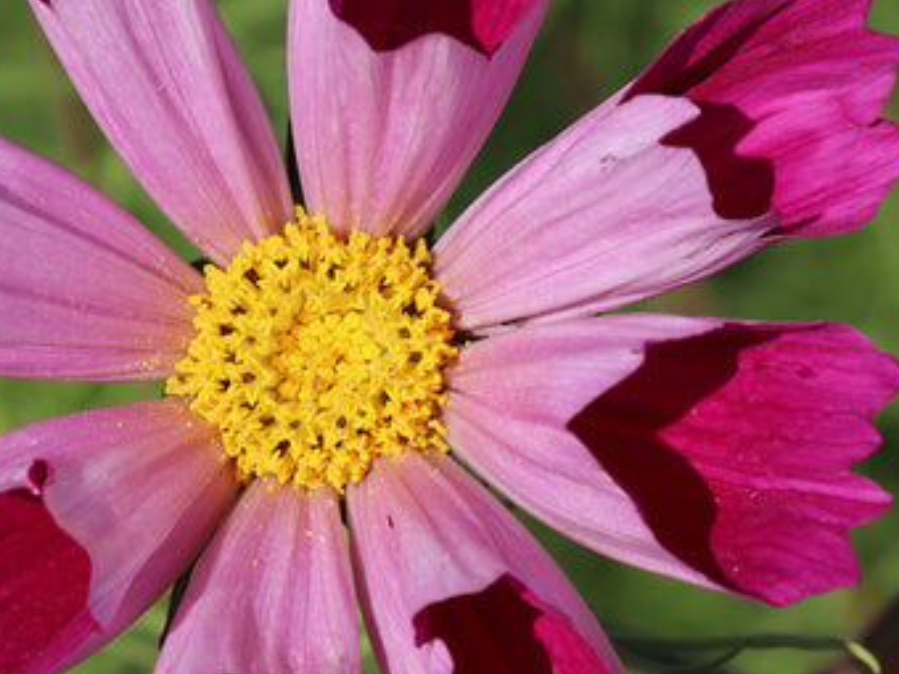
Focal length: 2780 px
The pink and magenta flower located at 331,347 sits 16.1 centimetres from the camera.
The distance between the lens and the yellow disc floret is 16.1 centimetres.
The segment joining the pink and magenta flower located at 331,347 and the yellow disc floret located at 318,355 has a length of 0.1 centimetres.
Point 70,593 is at a depth of 15.0 centimetres.
